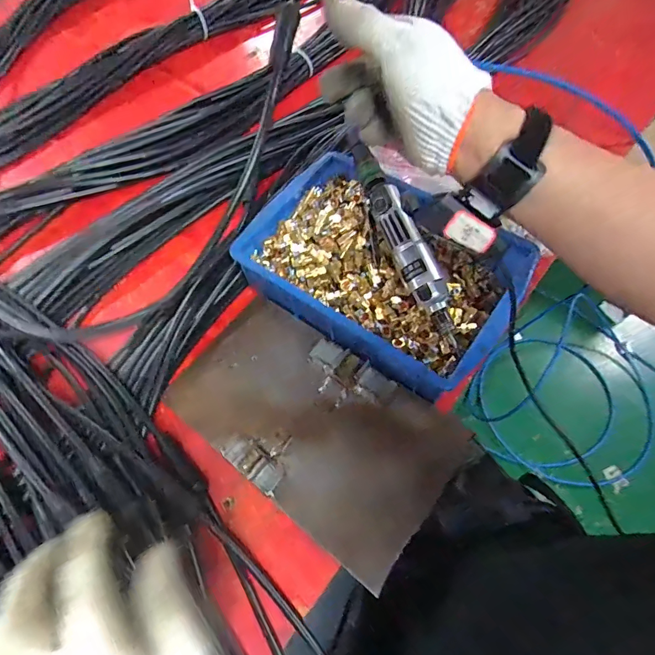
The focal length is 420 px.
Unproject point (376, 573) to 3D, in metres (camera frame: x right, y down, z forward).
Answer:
(0.045, 0.225, 0.387)

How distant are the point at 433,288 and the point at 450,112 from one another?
0.618 ft

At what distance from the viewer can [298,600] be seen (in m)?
0.391

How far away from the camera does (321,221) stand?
1.627 ft

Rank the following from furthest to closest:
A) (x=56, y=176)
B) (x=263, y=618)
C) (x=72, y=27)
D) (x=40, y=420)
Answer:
(x=72, y=27) → (x=56, y=176) → (x=40, y=420) → (x=263, y=618)

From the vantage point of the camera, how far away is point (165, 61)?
2.615 ft

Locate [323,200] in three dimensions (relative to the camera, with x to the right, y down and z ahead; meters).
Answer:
(-0.006, -0.158, 0.530)

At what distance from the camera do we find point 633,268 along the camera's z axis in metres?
0.445

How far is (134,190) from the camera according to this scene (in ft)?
2.092

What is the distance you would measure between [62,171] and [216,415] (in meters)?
0.451

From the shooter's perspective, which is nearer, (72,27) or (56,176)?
(56,176)

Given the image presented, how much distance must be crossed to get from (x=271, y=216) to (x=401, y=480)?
0.338 meters

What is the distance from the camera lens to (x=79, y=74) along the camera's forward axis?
76.8cm

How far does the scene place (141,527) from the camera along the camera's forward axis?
1.282 feet

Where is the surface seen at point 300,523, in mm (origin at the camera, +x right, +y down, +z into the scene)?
(-27, 192, 414)

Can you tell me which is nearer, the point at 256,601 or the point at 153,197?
the point at 256,601

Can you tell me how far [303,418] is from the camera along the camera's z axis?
1.514 ft

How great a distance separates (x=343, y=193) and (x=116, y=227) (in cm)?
33.7

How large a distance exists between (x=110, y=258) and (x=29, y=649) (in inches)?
18.57

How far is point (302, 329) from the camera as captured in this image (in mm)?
502

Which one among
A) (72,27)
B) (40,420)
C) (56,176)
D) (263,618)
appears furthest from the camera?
(72,27)

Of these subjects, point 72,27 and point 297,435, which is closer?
point 297,435

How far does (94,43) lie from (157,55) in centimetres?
20.4
